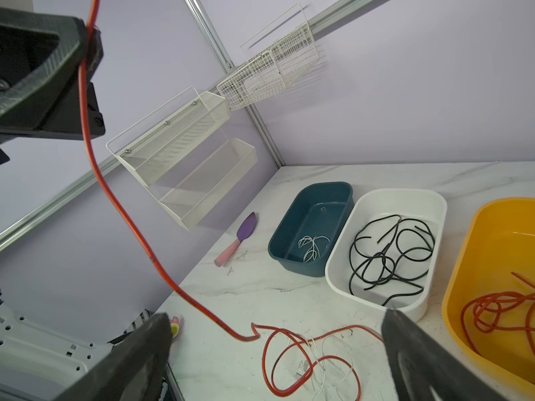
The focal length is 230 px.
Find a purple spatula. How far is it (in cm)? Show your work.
Position in the image: (249, 222)
Endpoints: (218, 266), (255, 216)
Apparent span = sqrt((255 - 218)^2 + (266 - 216)^2) = 62 px
Actual span: about 19.6 cm
Depth = focal length * actual span / apparent span = 230 * 19.6 / 62 = 72.7 cm
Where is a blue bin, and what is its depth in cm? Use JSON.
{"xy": [321, 208], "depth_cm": 64.8}
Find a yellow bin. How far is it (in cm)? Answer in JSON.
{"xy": [530, 237], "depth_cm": 34.5}
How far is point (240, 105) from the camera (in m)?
0.676
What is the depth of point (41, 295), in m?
0.578
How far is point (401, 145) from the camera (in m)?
0.618
